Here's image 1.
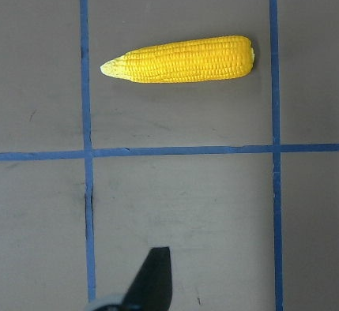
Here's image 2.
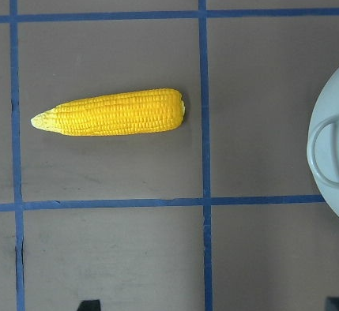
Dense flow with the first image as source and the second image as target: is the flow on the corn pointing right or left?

Left

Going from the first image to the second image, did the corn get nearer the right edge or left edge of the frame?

Left edge

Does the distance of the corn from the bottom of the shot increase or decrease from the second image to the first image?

Increase

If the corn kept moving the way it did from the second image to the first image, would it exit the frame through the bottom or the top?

The top

